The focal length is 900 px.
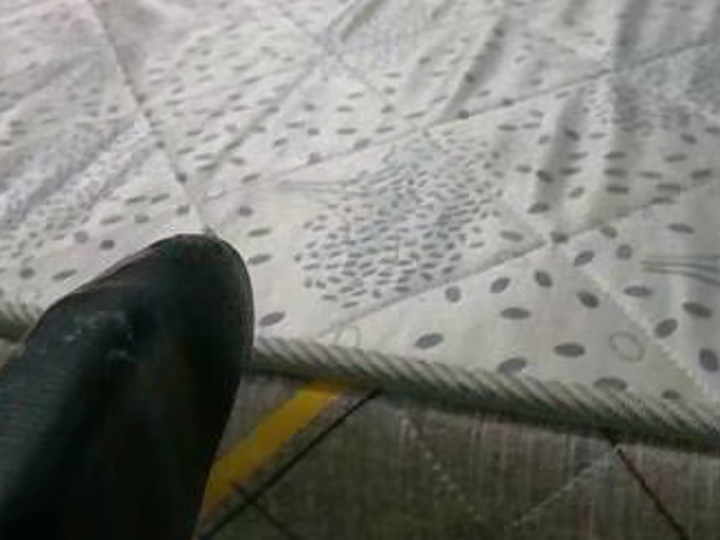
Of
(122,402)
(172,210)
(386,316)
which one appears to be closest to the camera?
(122,402)

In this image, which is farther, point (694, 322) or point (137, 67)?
point (137, 67)

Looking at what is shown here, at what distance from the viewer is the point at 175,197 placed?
36.3 cm

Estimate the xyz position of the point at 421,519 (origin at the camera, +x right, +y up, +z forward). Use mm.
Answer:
(18, -71, 261)

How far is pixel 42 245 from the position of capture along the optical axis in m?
0.351

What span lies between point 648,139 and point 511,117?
5.9 centimetres

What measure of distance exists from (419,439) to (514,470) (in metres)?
0.028

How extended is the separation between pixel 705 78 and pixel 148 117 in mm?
253

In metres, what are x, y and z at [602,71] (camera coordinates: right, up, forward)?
(0.109, 0.090, 0.394)

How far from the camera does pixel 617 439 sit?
23.6 cm

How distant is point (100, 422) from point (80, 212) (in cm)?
31.3

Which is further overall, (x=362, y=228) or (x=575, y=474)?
(x=362, y=228)

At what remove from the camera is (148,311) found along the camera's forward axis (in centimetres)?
8.1

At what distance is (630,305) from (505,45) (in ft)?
0.683

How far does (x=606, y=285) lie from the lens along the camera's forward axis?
274 millimetres

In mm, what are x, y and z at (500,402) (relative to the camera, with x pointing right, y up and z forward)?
(39, -36, 246)

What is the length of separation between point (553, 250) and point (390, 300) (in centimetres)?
5.7

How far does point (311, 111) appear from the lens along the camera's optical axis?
406 mm

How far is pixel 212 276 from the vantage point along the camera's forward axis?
9.6cm

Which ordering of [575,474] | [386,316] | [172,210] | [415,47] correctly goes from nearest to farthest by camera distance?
[575,474], [386,316], [172,210], [415,47]

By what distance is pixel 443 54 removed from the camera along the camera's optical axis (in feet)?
1.427

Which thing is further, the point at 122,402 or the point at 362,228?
the point at 362,228

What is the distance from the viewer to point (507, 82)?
0.399m
